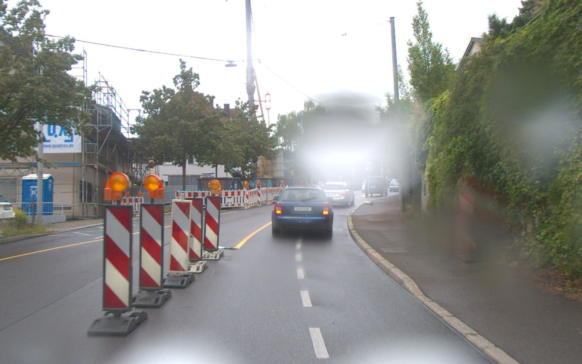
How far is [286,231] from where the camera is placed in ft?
47.9

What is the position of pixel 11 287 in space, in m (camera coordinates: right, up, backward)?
(-4.17, -1.50, -8.13)

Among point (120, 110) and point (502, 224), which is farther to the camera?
point (120, 110)

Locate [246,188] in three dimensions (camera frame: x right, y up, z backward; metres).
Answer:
(-2.63, -0.39, -32.16)

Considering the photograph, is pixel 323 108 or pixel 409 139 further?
pixel 323 108

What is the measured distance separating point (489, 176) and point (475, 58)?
98.2 inches

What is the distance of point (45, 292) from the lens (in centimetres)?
765

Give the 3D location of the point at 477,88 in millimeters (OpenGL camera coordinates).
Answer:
(3625, 1735, -10681)

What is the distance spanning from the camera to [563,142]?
26.6 ft

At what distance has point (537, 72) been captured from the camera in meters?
8.50

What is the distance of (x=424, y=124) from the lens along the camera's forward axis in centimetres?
1691

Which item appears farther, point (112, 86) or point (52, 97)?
point (112, 86)

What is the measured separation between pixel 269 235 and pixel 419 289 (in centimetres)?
863

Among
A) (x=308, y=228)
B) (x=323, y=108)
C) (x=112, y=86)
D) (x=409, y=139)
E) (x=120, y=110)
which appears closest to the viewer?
(x=308, y=228)

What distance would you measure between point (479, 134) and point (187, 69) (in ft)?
86.4

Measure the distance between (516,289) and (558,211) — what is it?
1464mm

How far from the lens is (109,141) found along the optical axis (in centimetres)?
3486

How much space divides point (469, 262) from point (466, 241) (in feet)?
1.78

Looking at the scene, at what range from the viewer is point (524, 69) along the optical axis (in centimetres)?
854

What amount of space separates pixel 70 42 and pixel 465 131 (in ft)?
40.1

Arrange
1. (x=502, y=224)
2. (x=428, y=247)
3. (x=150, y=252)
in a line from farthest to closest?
(x=428, y=247), (x=502, y=224), (x=150, y=252)

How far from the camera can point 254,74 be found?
4954 centimetres

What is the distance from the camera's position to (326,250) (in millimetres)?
12649
